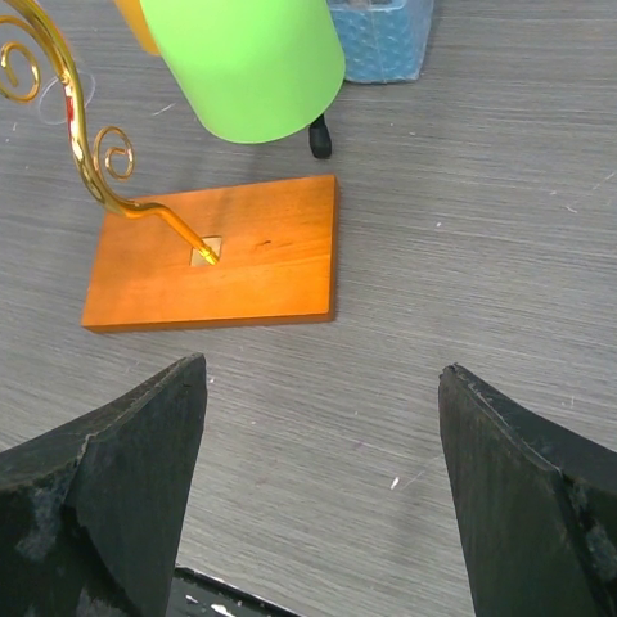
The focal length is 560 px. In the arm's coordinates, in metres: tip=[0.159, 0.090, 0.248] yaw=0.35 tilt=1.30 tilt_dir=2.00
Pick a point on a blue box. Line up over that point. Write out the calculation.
Blue box: pixel (383, 26)
Going straight down, the gripper lands at: (424, 476)
Error right in the picture ≈ -0.003 m
Error up in the picture ≈ 0.342 m
Picture right, in the arm's axes = (cos(yaw), sin(yaw)) = (cos(0.35), sin(0.35)) = (0.939, 0.343)
Picture up, in the arm's axes = (-sin(yaw), cos(yaw)) = (-0.343, 0.939)
Move = error right × picture right + error up × picture up = -0.003 × (0.939, 0.343) + 0.342 × (-0.343, 0.939) = (-0.120, 0.320) m
Target = tip + move = (0.159, 0.090) + (-0.120, 0.320) = (0.039, 0.410) m
Length of the move = √((-0.120)² + 0.320²) = 0.342 m
Already lined up (within 0.02 m)? 0.342 ≥ 0.02, so no
